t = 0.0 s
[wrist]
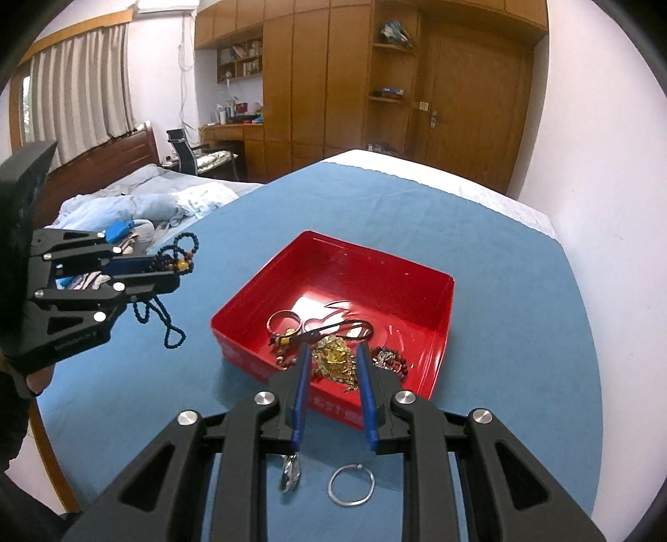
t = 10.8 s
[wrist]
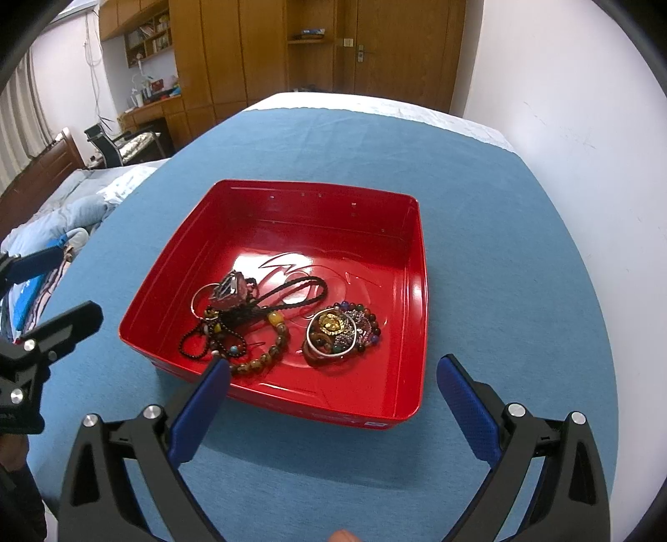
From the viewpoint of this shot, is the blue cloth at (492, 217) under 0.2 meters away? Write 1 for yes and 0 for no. 0
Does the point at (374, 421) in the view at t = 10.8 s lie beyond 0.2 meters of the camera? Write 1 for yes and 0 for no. 0
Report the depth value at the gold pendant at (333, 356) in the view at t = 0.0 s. Approx. 0.118 meters
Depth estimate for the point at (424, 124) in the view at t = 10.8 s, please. Approx. 0.648 meters
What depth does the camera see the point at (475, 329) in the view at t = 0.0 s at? Approx. 0.358 meters
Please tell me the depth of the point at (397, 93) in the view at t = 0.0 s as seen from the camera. Approx. 1.585 meters
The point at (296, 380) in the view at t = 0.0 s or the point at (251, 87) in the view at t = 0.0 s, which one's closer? The point at (296, 380) in the view at t = 0.0 s
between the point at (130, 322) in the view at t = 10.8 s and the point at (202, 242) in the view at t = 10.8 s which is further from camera The point at (202, 242) in the view at t = 10.8 s
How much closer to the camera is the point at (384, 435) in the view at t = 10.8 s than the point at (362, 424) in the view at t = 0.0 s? 0.047 meters
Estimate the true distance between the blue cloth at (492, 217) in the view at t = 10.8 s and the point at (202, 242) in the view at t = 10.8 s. Approx. 0.448 meters
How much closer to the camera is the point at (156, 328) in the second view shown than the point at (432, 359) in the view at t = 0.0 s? 0.068 meters
